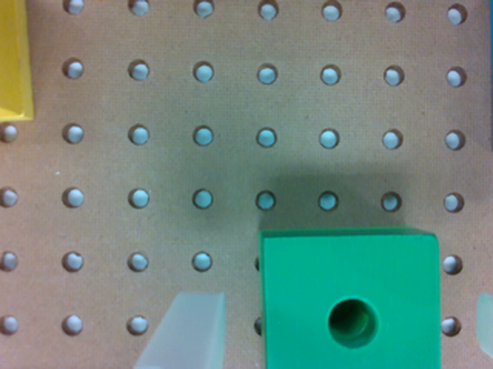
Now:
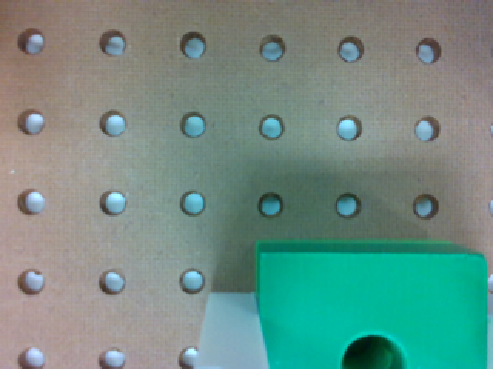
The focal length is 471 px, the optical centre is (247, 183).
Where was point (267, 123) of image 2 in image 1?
[263, 134]
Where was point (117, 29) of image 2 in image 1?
[142, 59]
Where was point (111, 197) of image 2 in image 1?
[137, 194]
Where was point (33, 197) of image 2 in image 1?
[74, 193]
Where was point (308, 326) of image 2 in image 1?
[293, 294]
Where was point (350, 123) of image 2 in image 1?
[330, 134]
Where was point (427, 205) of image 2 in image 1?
[393, 200]
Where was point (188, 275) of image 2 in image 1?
[199, 257]
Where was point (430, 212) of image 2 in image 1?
[395, 207]
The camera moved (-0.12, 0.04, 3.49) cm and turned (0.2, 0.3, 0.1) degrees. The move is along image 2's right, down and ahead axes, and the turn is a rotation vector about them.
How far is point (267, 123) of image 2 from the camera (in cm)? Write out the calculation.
Same point in image 1: (263, 134)
Lens distortion: small
Corrected for the turn = (263, 134) rotated by (-0.2, -0.3, -0.1) degrees = (260, 136)
Disparity in y = 136 - 123 = 13 px
Pixels from centre = 136 - 183 = -47 px
Depth = (focal length × move down - pixels from centre × move ahead) / disparity = (471 × 0.04 - (-47) × 3.49) / 13 = (18.84 - (-164.03)) / 13 = 182.87 / 13 = 14.1 cm
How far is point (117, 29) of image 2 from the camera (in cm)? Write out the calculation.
Same point in image 1: (142, 59)
Lens distortion: small
Corrected for the turn = (142, 59) rotated by (-0.2, -0.3, -0.1) degrees = (139, 61)
Disparity in y = 61 - 29 = 32 px
Pixels from centre = 61 - 183 = -122 px
Depth = (focal length × move down - pixels from centre × move ahead) / disparity = (471 × 0.04 - (-122) × 3.49) / 32 = (18.84 - (-425.78)) / 32 = 444.62 / 32 = 13.9 cm
